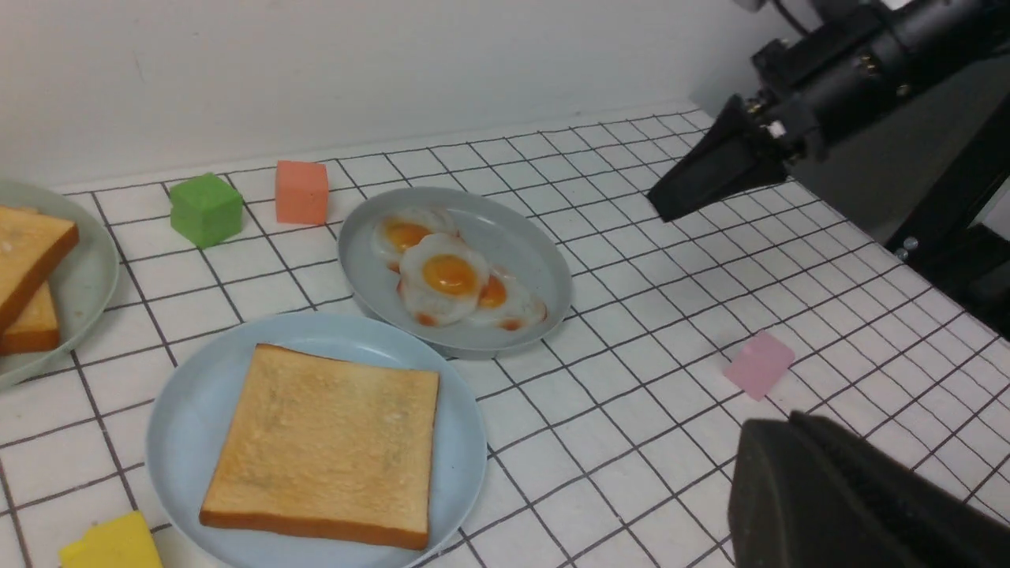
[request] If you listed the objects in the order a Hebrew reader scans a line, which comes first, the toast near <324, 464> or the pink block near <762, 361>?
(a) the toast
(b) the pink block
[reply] b
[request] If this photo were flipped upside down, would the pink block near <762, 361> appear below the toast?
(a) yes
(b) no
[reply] a
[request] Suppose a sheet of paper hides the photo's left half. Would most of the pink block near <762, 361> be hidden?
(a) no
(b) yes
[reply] a
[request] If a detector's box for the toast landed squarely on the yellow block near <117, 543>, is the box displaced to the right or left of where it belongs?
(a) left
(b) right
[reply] a
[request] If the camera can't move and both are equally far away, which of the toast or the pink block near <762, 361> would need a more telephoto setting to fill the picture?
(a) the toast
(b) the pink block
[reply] b
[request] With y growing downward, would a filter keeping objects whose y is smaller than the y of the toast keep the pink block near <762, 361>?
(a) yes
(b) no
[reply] a
